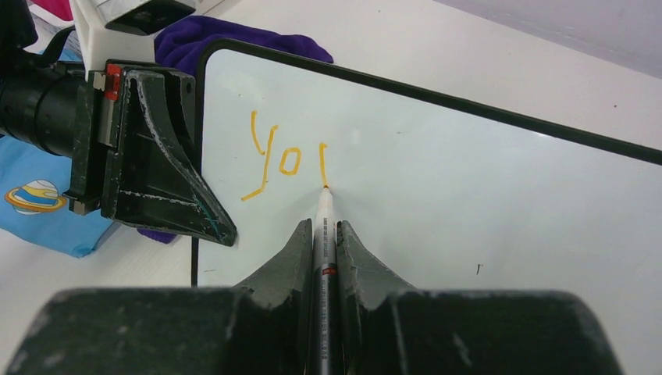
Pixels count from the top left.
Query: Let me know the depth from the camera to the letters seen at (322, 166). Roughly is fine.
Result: ~19 cm
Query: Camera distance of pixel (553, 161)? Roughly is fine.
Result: ~17 cm
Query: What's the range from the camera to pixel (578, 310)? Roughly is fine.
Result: ~3 cm
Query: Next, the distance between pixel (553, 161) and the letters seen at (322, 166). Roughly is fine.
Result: ~12 cm
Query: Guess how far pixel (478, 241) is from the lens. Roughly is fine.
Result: ~20 cm
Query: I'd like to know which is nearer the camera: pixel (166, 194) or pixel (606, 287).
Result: pixel (606, 287)
